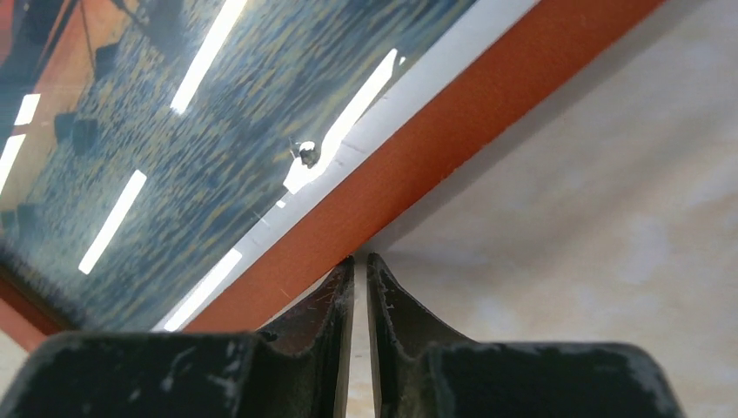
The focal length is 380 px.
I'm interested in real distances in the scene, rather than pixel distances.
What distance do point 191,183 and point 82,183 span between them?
5.5cm

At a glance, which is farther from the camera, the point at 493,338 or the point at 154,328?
the point at 154,328

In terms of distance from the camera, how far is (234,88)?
0.133 m

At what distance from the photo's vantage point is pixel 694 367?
0.136m

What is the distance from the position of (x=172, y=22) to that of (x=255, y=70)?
3.3 cm

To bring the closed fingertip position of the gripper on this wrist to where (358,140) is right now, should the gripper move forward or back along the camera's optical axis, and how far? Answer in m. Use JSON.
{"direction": "back", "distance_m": 0.021}

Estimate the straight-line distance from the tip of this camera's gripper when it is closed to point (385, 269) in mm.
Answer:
25

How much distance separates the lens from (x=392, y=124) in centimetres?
12.3

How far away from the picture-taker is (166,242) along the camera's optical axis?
0.162 metres

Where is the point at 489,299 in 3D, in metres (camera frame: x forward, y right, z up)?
(0.143, 0.046, -0.033)

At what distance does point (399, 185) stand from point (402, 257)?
0.031m

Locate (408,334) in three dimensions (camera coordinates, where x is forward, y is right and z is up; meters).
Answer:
(0.075, 0.008, -0.024)

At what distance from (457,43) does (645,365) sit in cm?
10.2

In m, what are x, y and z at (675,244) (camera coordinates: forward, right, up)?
(0.122, 0.100, -0.011)

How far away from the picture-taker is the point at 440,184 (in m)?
0.130

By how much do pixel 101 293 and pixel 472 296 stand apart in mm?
175

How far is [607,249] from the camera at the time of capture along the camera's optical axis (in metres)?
0.127

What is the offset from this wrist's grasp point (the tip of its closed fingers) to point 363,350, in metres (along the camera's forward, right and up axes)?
(0.003, 0.001, -0.036)

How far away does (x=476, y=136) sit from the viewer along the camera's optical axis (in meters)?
0.118

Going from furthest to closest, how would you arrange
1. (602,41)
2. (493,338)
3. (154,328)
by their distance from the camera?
1. (154,328)
2. (493,338)
3. (602,41)

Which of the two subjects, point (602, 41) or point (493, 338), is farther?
point (493, 338)

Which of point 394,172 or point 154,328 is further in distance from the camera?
point 154,328

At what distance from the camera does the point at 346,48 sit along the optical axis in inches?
4.74

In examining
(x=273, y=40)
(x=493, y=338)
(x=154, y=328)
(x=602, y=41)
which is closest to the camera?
(x=602, y=41)

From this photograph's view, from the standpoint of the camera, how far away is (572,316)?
0.139 m

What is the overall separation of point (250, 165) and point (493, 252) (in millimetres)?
96

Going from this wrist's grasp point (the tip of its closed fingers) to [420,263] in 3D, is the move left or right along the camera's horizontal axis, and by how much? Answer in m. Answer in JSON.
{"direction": "right", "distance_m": 0.023}
